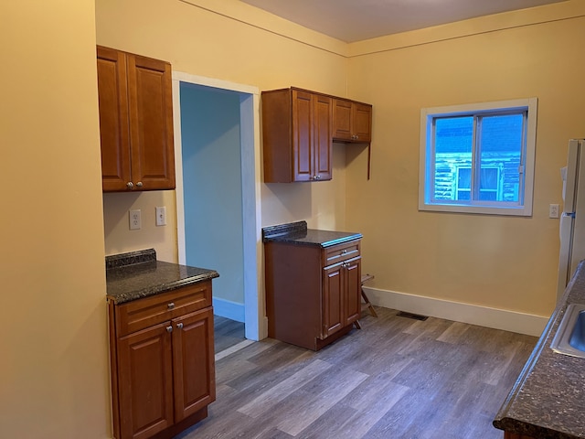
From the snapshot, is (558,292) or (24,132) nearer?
(24,132)

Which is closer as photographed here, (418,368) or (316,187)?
(418,368)

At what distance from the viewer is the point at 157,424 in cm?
226

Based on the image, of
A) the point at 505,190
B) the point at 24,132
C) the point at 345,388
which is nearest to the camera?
the point at 24,132

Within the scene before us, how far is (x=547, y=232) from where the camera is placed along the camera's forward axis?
3705 mm

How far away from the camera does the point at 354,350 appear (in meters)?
3.60

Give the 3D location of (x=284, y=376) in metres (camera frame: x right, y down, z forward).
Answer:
(-0.06, 1.13, 3.15)

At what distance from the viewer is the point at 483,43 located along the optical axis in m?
3.88

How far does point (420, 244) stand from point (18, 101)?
363 centimetres

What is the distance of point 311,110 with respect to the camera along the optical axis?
368 cm

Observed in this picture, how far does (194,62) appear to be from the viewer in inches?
121

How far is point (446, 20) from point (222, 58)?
6.89ft

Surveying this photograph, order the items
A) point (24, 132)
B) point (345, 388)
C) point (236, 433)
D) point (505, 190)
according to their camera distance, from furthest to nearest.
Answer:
point (505, 190)
point (345, 388)
point (236, 433)
point (24, 132)

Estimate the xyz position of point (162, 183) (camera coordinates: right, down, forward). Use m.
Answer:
(-0.76, -0.21, 2.55)

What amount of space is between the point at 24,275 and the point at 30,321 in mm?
200

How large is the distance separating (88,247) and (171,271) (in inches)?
22.8

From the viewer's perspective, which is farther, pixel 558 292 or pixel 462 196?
pixel 462 196

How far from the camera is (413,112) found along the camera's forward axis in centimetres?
432

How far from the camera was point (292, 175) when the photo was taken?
3555 millimetres

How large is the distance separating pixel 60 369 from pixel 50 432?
271 millimetres

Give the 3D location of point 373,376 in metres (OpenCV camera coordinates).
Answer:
(0.58, 1.13, 3.15)

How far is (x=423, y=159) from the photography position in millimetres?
4293

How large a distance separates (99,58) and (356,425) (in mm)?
2432
